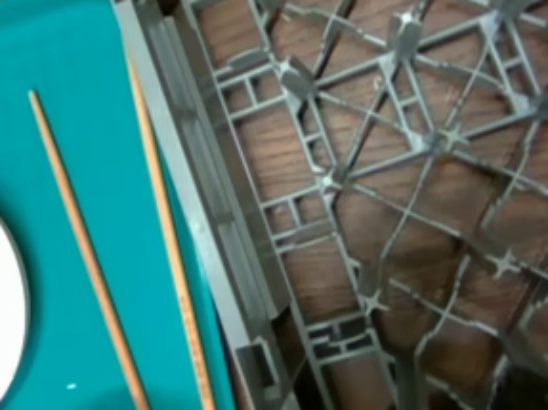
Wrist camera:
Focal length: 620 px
Give me the range from the camera to pixel (363, 126). (in centimetres)
=> 33.8 cm from the camera.
Work out whether pixel (205, 96) or pixel (44, 317) is the more distant one.
=> Probably pixel (44, 317).
Checking: how far is pixel (547, 88) from my camera right now (centimetres)?
=> It's 32.2 cm away.
How far away does pixel (356, 27) sit from the point where this was shot (centimetres)?
=> About 33.2 cm from the camera.
Camera distance of pixel (63, 69) (centimetres)?
=> Roughly 37.6 cm.
What distance is pixel (371, 241) from the camera at (centimetres)?
=> Looks like 34.7 cm.
